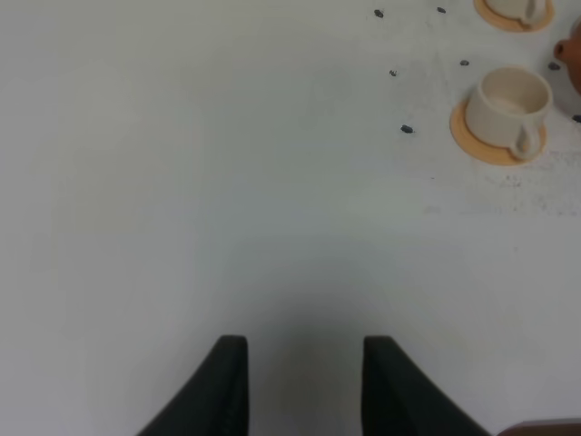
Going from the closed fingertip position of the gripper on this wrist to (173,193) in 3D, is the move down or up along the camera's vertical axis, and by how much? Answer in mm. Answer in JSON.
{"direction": "up", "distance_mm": 45}

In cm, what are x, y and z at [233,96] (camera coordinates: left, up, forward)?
(4.0, 8.1, 35.7)

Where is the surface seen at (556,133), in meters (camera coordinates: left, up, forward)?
(-0.163, 0.055, 0.347)

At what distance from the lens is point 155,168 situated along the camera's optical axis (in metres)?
0.32

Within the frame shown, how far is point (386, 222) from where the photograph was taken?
302mm

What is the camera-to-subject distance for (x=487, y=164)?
1.080ft

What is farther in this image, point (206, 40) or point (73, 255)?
point (206, 40)

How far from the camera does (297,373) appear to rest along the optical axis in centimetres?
25.1

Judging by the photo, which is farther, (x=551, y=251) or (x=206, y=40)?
(x=206, y=40)

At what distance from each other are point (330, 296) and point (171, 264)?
0.272ft

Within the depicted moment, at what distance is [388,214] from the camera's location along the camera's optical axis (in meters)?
0.30

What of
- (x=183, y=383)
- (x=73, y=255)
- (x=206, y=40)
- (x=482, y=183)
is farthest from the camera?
(x=206, y=40)

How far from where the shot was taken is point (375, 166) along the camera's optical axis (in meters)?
0.33

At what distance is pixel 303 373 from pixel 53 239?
0.15 m

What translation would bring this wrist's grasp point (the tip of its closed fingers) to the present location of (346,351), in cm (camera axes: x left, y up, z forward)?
(-2.0, -3.1, 13.5)

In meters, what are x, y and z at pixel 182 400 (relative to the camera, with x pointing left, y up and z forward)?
(0.019, -0.029, 0.091)

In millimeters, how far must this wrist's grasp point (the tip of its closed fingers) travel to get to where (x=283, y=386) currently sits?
132

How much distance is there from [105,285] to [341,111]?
178 mm

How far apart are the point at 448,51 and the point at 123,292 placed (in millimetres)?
273

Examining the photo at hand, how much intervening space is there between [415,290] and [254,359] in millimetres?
88

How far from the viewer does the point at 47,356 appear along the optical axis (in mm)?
252

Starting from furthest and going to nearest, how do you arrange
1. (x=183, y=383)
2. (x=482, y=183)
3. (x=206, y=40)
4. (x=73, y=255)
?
(x=206, y=40)
(x=482, y=183)
(x=73, y=255)
(x=183, y=383)

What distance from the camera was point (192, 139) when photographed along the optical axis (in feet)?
1.09

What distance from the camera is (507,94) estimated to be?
34.4 cm

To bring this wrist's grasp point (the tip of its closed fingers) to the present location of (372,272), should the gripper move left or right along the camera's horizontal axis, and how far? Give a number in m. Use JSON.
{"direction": "right", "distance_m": 0.036}

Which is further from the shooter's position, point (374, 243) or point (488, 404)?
point (374, 243)

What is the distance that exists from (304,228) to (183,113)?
0.11 metres
